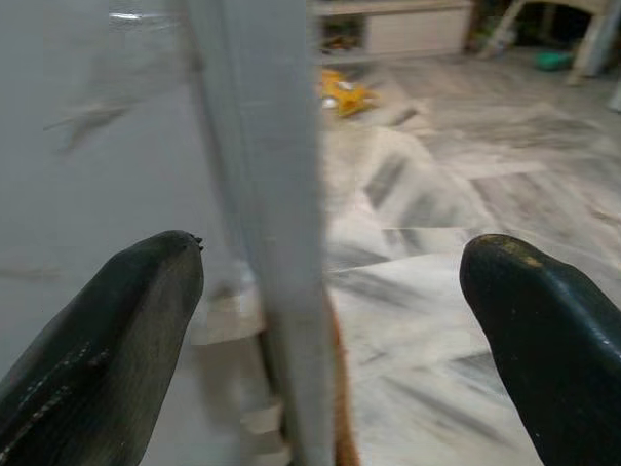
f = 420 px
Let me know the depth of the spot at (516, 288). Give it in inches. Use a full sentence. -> The spot at (516, 288) appears at a camera distance of 3.2 inches.
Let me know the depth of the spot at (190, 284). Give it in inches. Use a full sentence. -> The spot at (190, 284) appears at a camera distance of 3.8 inches.
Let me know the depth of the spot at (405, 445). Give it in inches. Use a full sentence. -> The spot at (405, 445) appears at a camera distance of 32.8 inches.
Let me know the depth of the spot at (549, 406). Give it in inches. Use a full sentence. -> The spot at (549, 406) appears at a camera distance of 2.9 inches.
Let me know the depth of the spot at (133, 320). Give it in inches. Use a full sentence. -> The spot at (133, 320) appears at a camera distance of 2.6 inches.
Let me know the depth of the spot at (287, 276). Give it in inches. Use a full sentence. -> The spot at (287, 276) appears at a camera distance of 8.5 inches.
